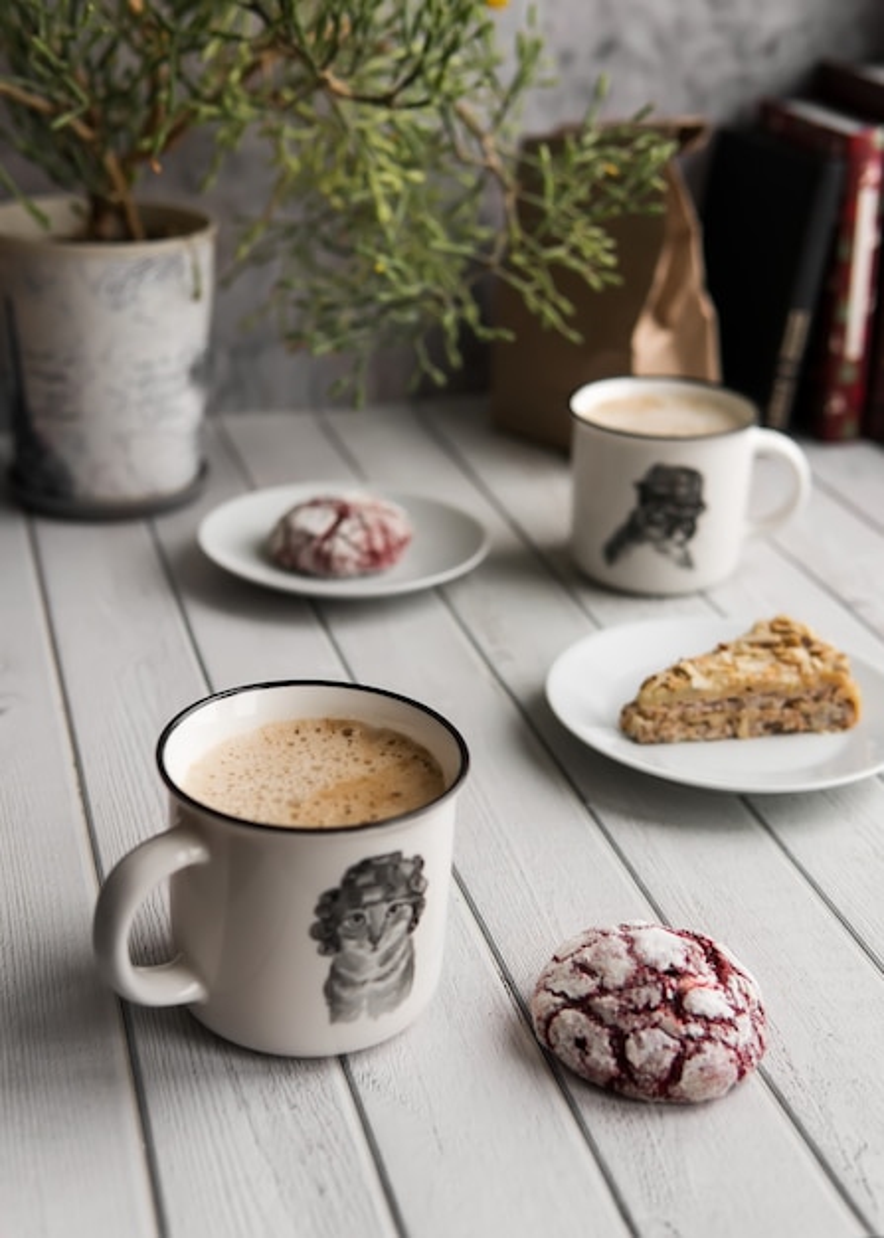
(1) Give me the longest visible dimension of the slice of pie.
A) 1.9 in B) 3.4 in
Solution: B
(2) Give me the longest visible dimension of the white round plate at (412, 572).
A) 3.2 in B) 5.0 in C) 7.8 in
Solution: B
(3) To pick up the kraft paper bag, how wide is it across?
A) 4.7 in B) 1.0 in C) 1.7 in D) 2.8 in
Solution: A
(4) Tell me the width of the red velvet crinkle cookie at (651, 1013) in the real world.
A) 2.9 in B) 6.3 in
Solution: A
(5) From the camera, how far is the red velvet crinkle cookie at (651, 1013)?
A) 51.2 in B) 20.1 in C) 32.1 in
Solution: C
